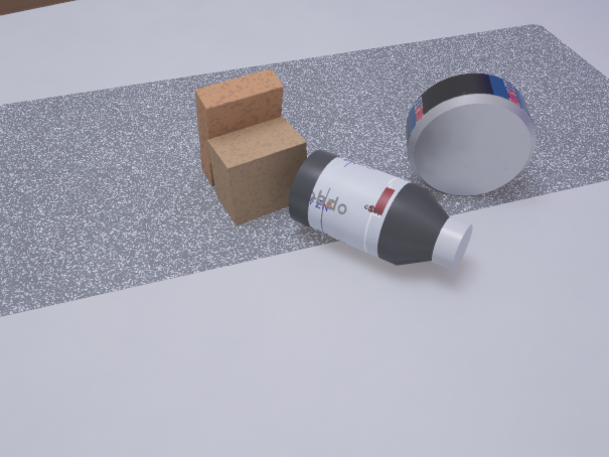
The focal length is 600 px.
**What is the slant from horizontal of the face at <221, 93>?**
13 deg

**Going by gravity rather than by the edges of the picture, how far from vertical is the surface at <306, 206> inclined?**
15 deg

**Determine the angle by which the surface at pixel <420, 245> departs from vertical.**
16 deg

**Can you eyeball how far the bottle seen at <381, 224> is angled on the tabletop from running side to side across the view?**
33 deg

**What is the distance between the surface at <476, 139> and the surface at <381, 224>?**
95 millimeters

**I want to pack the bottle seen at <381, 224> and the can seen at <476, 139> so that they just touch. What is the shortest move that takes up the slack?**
26 millimeters

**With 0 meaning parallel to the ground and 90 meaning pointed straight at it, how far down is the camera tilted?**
44 deg

